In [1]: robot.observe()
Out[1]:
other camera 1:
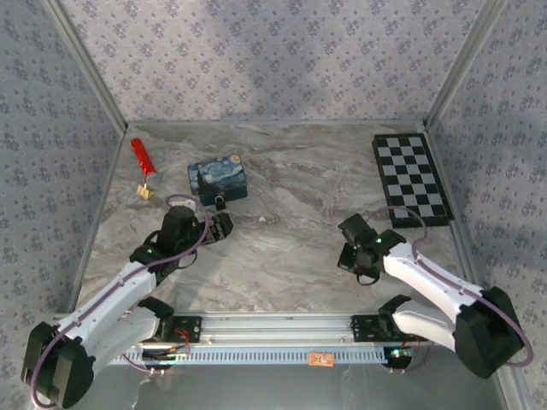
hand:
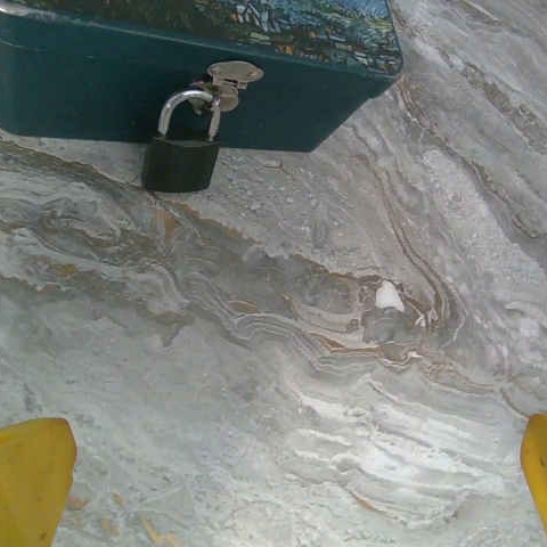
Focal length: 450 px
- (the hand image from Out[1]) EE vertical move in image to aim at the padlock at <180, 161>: up
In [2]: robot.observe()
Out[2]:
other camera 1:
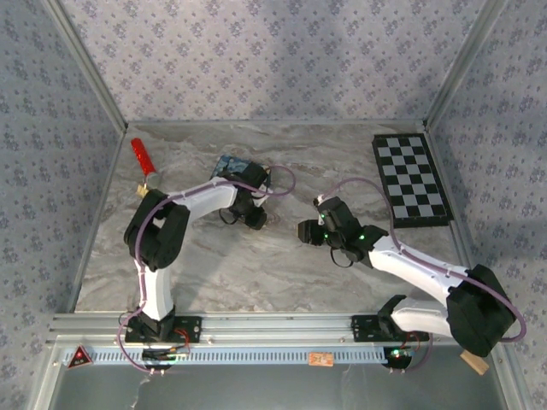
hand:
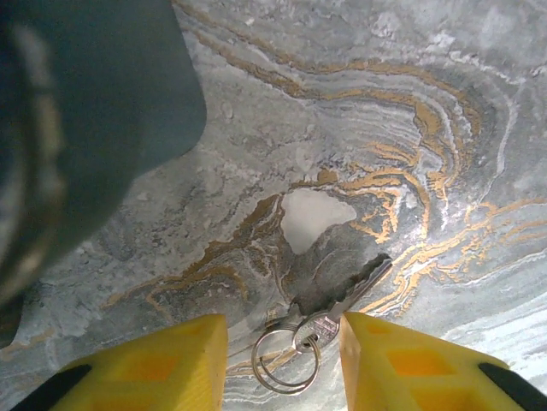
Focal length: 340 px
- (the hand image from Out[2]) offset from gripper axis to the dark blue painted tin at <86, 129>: 5.1 cm left and 5.1 cm up
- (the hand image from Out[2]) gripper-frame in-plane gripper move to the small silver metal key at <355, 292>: 2.4 cm right and 0.1 cm up
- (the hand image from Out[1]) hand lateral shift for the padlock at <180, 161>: 4.8 cm left
